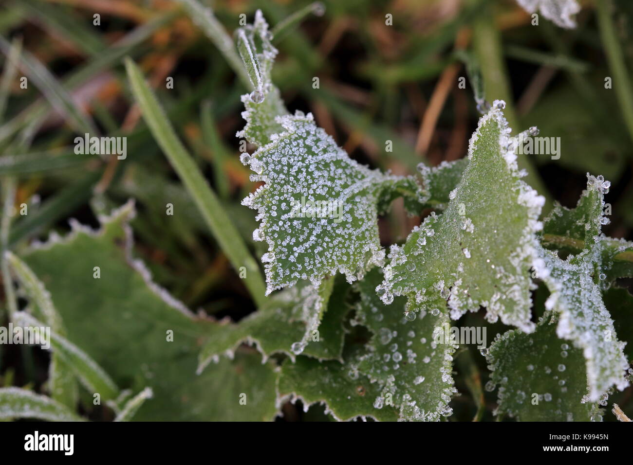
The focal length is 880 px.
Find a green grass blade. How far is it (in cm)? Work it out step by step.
Position in the image: (195, 183)
Edges: (125, 60), (264, 299)
Size in pixels = √((264 - 125)² + (299 - 60)²) = 276 px
Physical size ≈ 4.6 cm
Depth = focal length × physical size / size in pixels = 880 × 4.6 / 276 = 14.7 cm
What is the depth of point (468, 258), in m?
0.114
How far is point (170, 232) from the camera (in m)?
0.181
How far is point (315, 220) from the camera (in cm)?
11.8
